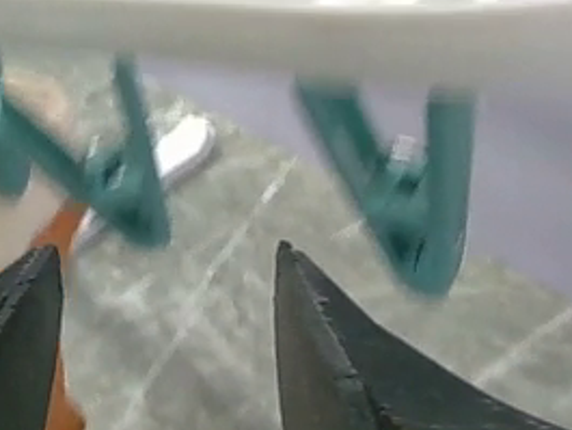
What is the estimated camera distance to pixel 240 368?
57.0 cm

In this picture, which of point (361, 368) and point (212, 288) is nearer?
point (361, 368)

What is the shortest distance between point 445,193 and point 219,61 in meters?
0.049

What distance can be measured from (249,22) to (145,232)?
8.2 centimetres

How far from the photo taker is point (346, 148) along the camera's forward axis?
164 mm

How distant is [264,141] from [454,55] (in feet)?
1.990

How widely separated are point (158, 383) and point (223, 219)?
153 millimetres

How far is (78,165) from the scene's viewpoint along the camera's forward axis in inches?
7.53

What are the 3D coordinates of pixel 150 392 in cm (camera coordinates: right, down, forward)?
(-8.9, 11.4, 55.1)

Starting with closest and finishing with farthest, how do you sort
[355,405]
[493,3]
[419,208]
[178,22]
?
[355,405] → [493,3] → [178,22] → [419,208]

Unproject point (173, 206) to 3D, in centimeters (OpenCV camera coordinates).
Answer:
(-8.9, -0.7, 66.6)

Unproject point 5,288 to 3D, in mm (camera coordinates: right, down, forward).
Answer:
(-41, 11, 120)

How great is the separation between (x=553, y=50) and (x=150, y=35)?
6.8 centimetres

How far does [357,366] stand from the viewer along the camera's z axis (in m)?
0.095

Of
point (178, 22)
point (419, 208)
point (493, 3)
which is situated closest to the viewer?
point (493, 3)

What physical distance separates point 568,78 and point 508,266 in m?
0.547

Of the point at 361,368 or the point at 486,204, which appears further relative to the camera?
the point at 486,204

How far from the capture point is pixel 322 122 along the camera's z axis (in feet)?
0.524

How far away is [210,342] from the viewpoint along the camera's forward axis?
0.582 metres

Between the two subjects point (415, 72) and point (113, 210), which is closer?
point (415, 72)

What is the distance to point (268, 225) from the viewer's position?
658mm

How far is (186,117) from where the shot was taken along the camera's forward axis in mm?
738

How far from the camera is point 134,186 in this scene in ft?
0.634
